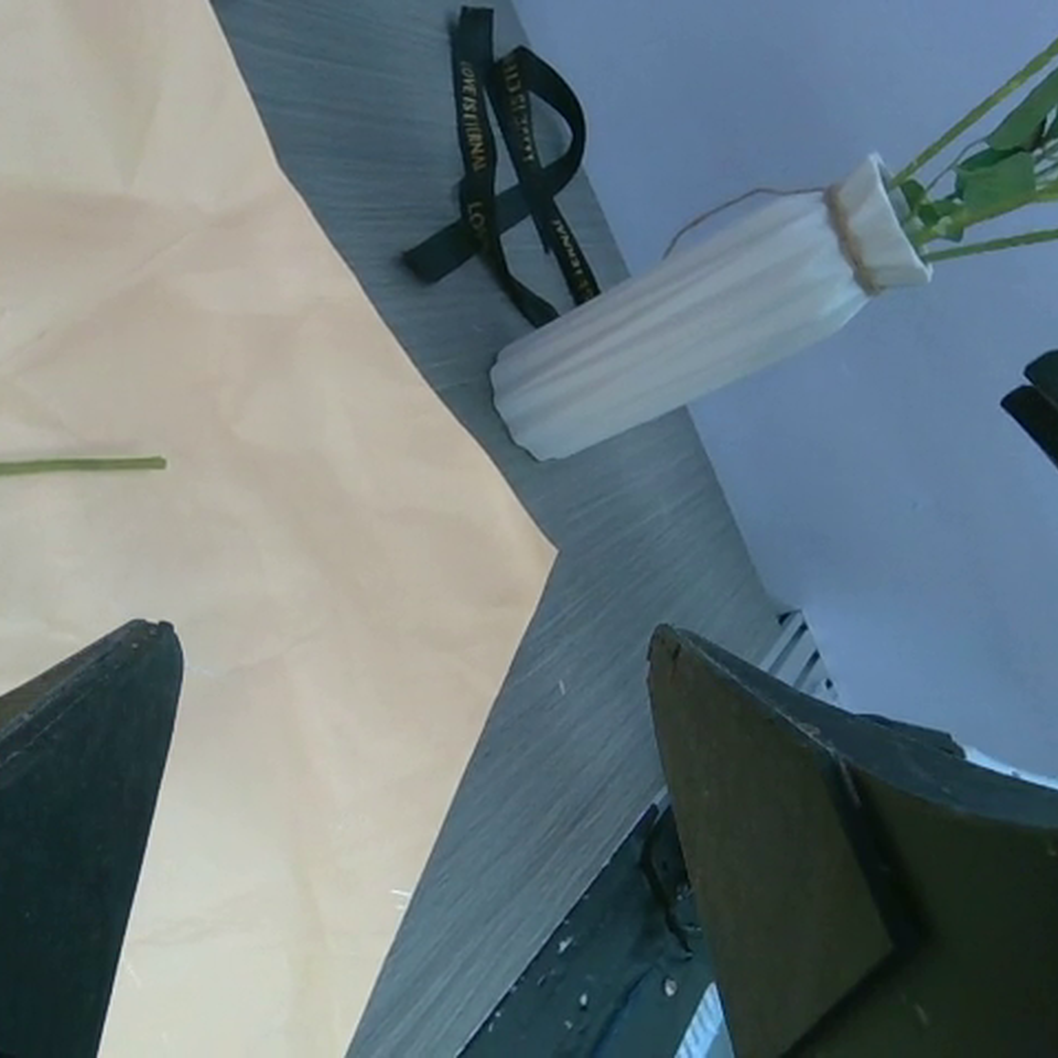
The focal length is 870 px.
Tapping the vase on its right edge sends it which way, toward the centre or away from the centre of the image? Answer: toward the centre
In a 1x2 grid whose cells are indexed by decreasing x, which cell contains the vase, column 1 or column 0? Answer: column 0
